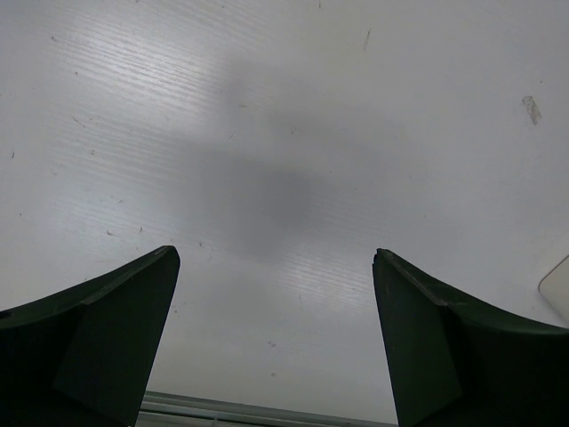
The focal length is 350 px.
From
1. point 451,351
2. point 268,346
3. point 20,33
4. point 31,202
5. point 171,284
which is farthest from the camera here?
point 268,346

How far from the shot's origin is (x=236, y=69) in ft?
0.886

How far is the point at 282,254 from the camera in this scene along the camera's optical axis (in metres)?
0.328

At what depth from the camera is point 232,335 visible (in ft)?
1.143

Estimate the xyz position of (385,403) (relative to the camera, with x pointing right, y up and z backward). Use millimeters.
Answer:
(121, -223, -414)

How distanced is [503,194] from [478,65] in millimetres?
128

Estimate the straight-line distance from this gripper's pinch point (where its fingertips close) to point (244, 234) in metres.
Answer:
0.168

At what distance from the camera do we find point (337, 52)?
277mm

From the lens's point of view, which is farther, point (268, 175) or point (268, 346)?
point (268, 346)

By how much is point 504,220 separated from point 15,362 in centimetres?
40.2

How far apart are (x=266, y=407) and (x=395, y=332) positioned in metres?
0.330

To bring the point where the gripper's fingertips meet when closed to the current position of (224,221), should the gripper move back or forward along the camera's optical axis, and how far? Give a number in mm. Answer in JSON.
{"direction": "forward", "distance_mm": 159}

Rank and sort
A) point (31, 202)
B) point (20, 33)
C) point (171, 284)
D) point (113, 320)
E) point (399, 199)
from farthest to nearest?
1. point (399, 199)
2. point (31, 202)
3. point (20, 33)
4. point (171, 284)
5. point (113, 320)

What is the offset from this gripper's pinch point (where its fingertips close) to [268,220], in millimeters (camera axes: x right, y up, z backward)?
(-8, 14, -165)

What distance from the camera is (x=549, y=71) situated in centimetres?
31.2

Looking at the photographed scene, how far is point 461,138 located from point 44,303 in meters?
0.335

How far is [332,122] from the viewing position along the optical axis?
0.295m

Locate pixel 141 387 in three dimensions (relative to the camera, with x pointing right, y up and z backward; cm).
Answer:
(-4.9, -5.8, -11.8)

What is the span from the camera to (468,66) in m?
0.298

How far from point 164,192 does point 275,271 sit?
0.406 ft

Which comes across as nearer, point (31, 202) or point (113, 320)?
point (113, 320)

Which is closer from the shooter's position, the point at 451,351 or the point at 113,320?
the point at 451,351

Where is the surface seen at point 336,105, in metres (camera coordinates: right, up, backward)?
(0.043, 0.093, -0.291)

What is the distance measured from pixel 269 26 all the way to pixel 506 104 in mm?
224

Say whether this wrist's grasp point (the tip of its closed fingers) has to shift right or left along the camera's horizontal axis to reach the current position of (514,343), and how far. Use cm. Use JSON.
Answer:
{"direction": "right", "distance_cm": 4.0}

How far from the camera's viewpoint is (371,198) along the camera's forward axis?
32.4cm

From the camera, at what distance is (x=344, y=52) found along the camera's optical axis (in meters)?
0.278
